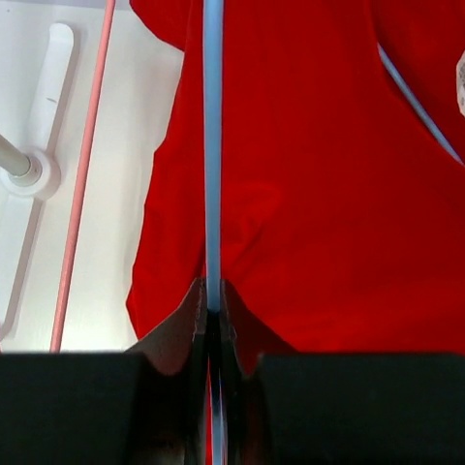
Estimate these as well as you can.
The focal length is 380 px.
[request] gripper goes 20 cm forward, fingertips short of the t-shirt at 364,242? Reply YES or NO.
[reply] NO
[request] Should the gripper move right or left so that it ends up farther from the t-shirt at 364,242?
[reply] left
